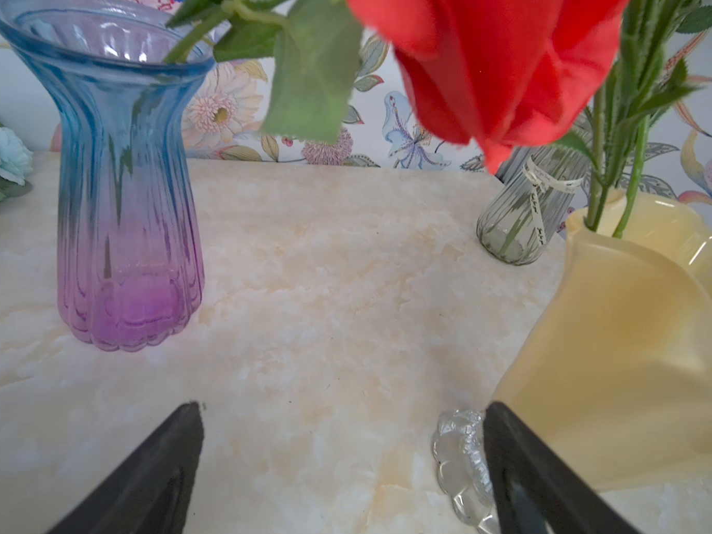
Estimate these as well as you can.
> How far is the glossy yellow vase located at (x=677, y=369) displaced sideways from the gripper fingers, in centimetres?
right: 12.7
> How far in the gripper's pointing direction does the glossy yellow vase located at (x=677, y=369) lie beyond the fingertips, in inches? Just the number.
1.3
